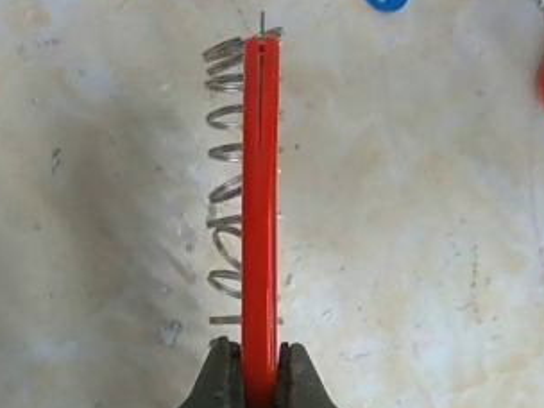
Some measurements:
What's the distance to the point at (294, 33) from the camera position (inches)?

10.3

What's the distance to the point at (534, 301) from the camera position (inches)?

11.8

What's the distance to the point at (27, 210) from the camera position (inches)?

8.5

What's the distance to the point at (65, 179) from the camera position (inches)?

8.7

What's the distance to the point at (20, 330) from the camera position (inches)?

8.3

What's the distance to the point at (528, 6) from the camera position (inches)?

12.3

